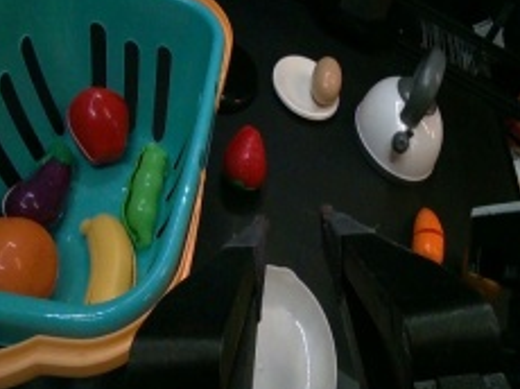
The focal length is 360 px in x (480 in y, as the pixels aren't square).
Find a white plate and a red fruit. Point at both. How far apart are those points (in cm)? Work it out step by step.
White plate: at (292, 356), depth ≈ 31.5 cm
Red fruit: at (247, 157), depth ≈ 37.8 cm
Offset across the image ≈ 14.3 cm
Depth offset = 37.8 - 31.5 = 6.3 cm
Total distance = √(offset across the image² + depth offset²) = √(14.3² + 6.3²) = 15.6 cm
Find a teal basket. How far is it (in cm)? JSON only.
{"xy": [193, 62], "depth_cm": 34.0}
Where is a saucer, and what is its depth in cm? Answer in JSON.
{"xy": [295, 84], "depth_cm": 52.7}
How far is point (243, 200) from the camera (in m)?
0.403
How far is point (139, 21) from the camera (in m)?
0.334
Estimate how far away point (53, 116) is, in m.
0.338
